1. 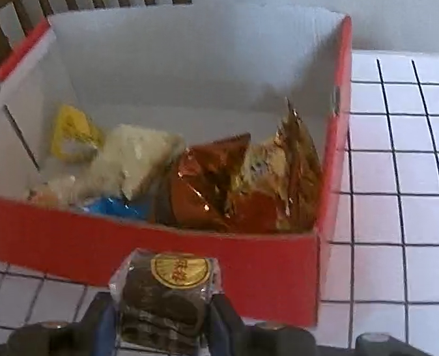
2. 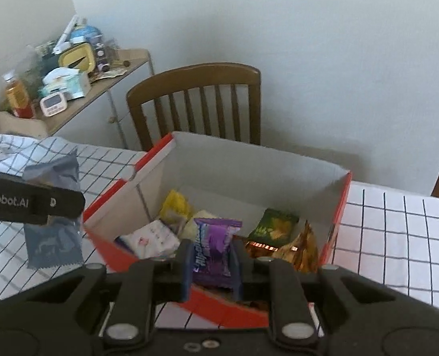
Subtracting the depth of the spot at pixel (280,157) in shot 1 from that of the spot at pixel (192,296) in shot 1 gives -0.164 m.
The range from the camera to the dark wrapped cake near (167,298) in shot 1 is 0.136 m.
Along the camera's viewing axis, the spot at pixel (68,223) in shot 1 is 0.262 m out.
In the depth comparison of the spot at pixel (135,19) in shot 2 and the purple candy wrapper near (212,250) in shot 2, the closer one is the purple candy wrapper near (212,250) in shot 2.
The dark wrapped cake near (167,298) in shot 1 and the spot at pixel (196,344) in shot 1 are 0.016 m apart.
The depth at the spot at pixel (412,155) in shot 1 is 0.385 m.
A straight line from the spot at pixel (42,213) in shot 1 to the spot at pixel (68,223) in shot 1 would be 0.017 m long.
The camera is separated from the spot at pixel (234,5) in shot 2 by 0.918 m.
